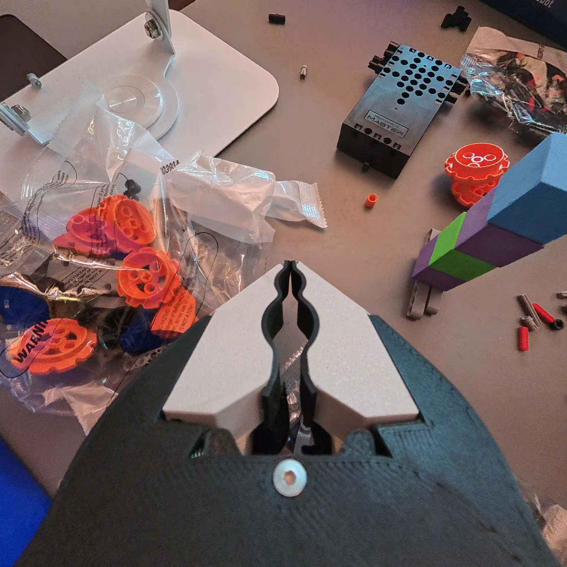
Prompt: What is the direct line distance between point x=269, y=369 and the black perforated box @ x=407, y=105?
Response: 23.4 cm

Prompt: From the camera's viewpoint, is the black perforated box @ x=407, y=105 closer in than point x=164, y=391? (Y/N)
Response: N

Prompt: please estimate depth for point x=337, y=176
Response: 22.0 cm

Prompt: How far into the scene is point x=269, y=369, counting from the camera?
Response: 7.4 cm

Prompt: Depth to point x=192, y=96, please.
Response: 24.0 cm

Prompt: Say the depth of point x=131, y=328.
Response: 16.0 cm

